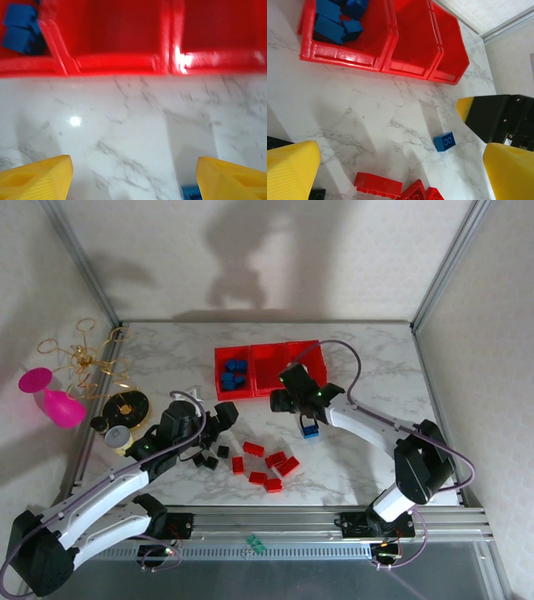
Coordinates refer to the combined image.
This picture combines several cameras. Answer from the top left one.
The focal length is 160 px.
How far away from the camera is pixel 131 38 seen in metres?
0.227

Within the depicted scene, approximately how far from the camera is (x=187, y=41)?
0.214 m

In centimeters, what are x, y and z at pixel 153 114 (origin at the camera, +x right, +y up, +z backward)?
(2.5, -1.7, -20.9)

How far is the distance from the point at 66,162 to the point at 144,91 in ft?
0.477

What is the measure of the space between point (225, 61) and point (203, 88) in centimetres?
4.5

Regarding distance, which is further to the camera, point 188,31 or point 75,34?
point 188,31

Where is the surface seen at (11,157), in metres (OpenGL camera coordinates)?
(-0.174, -0.081, -0.233)

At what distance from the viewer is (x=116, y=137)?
0.697ft

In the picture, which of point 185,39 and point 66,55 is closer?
point 66,55

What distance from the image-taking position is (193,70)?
177 mm

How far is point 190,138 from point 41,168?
166 millimetres

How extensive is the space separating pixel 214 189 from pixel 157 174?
0.133 meters

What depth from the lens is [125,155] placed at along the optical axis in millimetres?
207

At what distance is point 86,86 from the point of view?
0.756 ft

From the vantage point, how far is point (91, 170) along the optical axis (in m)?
0.211

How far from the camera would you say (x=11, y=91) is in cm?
25.0

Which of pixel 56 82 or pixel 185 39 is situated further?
pixel 56 82
